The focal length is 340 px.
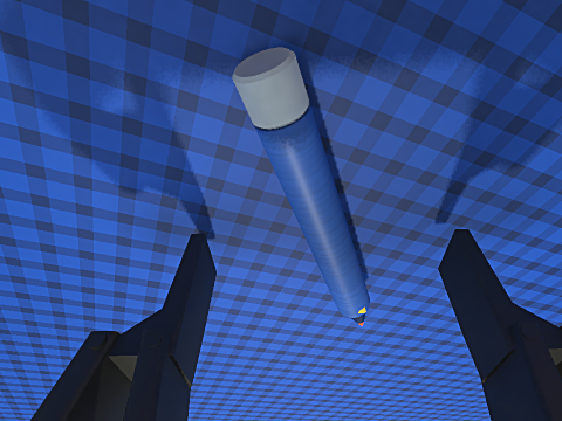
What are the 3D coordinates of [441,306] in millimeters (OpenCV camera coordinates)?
(90, 54, 184)

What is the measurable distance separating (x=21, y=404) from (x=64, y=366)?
9.2 cm

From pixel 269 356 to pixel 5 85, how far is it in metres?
0.19

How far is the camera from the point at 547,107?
0.10 meters

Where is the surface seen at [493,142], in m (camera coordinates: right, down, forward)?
(0.071, -0.023, 0.109)

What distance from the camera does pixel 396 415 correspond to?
333mm

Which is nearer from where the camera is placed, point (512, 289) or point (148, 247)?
point (148, 247)

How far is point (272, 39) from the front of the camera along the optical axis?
8.7 cm

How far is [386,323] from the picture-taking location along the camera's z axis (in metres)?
0.20

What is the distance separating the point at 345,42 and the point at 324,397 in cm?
28.4

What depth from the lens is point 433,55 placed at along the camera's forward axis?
89 millimetres

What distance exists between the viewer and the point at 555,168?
11.7 centimetres

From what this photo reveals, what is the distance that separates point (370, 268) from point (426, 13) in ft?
0.35

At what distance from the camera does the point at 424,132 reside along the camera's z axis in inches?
4.18

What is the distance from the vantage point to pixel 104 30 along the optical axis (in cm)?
8.6
